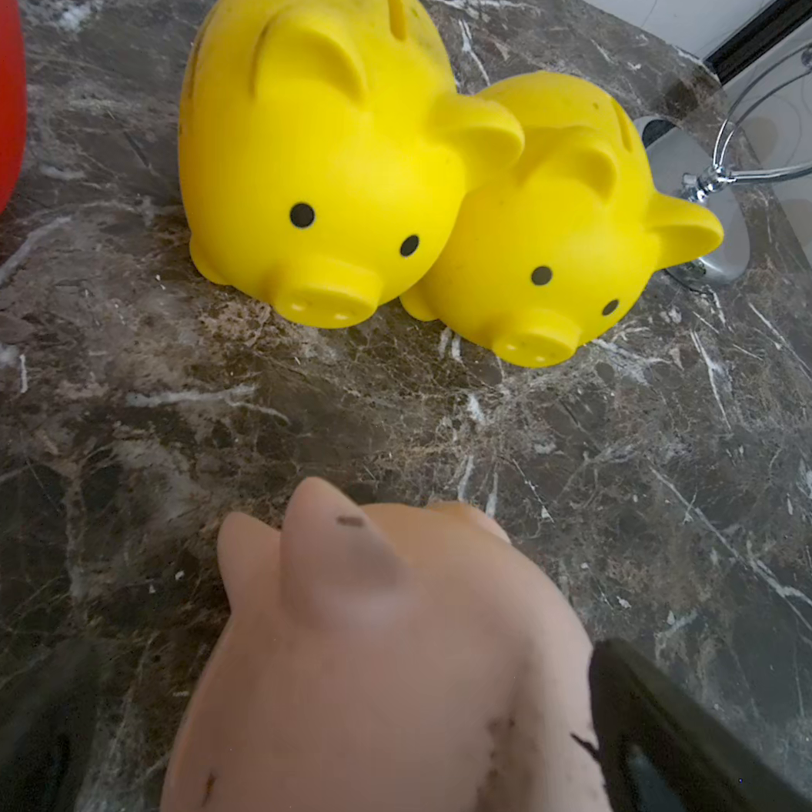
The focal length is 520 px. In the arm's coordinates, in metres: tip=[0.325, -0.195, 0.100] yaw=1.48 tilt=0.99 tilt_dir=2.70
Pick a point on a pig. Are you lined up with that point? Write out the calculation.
Pig: pixel (333, 144)
Going straight down, the gripper lands at: (211, 653)
Error right in the picture ≈ -0.004 m
Error up in the picture ≈ 0.119 m
Picture right, in the arm's axes = (cos(yaw), sin(yaw)) = (cos(1.48), sin(1.48)) = (0.091, 0.996)
Picture up, in the arm's axes = (-sin(yaw), cos(yaw)) = (-0.996, 0.091)
Move = error right * picture right + error up * picture up = -0.004 * (0.091, 0.996) + 0.119 * (-0.996, 0.091) = (-0.119, 0.007) m
New position = tip + move = (0.325, -0.195) + (-0.119, 0.007) = (0.206, -0.188) m
Distance to move = sqrt((-0.119)^2 + 0.007^2) = 0.119 m
Lined up (within 0.02 m)? 0.119 >= 0.02, so no
